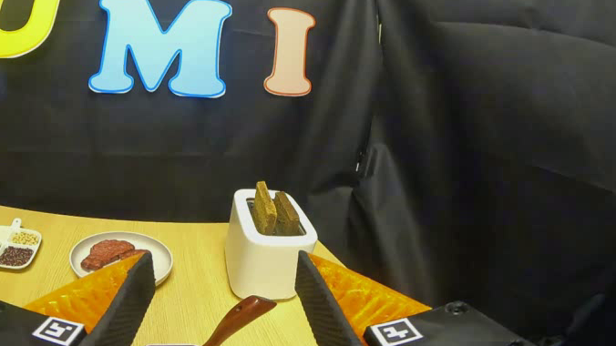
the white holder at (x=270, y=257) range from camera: 42.9 cm
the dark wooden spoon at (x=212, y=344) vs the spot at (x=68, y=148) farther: the spot at (x=68, y=148)
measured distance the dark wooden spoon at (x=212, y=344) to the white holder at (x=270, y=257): 20.3 cm
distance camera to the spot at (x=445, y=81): 78.4 cm
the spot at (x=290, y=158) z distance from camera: 88.7 cm
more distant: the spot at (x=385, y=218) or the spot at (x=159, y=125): the spot at (x=385, y=218)
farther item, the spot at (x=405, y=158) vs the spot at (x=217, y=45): the spot at (x=405, y=158)
